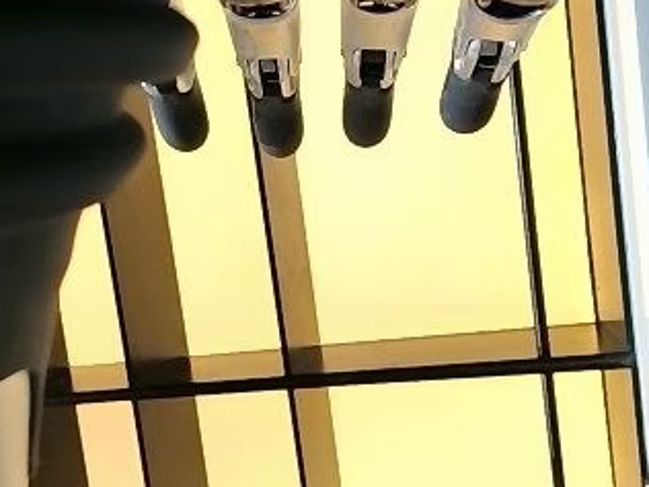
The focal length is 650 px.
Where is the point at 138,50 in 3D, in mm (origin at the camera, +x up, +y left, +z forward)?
(17, 17, 60)

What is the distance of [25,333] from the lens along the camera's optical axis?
0.204 feet

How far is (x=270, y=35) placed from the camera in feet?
0.481

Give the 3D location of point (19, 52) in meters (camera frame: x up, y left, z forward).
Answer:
(0.014, 0.023, 0.050)

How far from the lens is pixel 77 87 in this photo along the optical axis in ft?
0.181

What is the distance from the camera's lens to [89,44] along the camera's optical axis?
5.5cm

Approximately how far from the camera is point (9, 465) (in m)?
0.067

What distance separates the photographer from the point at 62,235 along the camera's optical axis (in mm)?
61

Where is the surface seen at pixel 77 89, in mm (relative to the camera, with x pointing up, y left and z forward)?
(13, 21, 55)

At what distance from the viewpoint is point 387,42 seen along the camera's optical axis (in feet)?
0.487

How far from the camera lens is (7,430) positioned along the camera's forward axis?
0.066 meters

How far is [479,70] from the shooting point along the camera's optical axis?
149 mm
